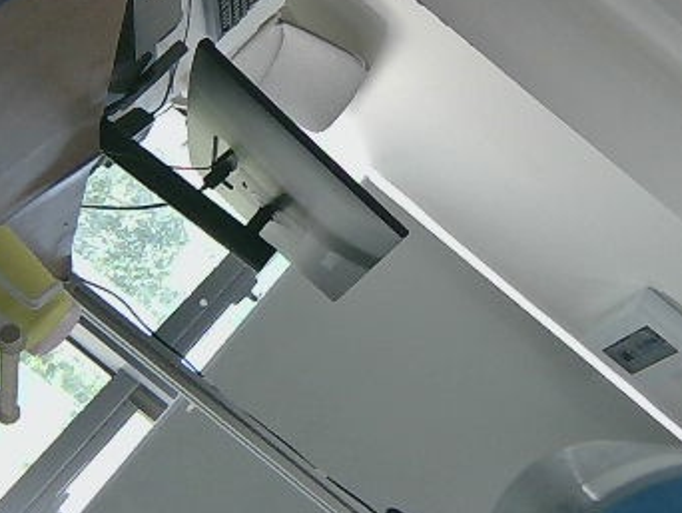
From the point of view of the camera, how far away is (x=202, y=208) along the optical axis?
4.110ft

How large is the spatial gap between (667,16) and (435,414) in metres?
1.31

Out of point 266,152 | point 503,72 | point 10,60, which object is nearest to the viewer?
point 10,60

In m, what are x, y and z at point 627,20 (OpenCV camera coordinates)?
(0.762, -0.627, 2.382)

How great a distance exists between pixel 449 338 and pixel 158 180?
1736 millimetres

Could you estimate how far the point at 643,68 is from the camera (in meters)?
2.44

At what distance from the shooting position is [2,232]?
0.76 m

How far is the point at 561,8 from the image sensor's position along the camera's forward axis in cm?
244.0

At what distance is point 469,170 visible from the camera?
2.69 metres

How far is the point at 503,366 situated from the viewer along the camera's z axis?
2863 mm

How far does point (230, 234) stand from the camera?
125.2 cm

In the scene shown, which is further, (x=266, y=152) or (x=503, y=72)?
(x=503, y=72)

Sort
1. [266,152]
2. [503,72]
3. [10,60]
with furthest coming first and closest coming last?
[503,72], [266,152], [10,60]

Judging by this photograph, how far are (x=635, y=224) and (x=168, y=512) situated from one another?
142.6 cm

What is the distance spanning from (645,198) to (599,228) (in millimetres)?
210

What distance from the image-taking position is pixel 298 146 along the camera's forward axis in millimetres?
1036

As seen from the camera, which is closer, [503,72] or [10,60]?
[10,60]

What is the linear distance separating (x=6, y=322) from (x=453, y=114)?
202.5 centimetres

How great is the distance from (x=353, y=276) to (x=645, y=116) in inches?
56.34

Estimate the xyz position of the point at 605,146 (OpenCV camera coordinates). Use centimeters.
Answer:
(68.3, -28.2, 233.9)

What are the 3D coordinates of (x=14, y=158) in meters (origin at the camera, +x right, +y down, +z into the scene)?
(-0.316, -0.096, 0.931)

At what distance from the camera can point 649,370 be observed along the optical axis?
2.75m
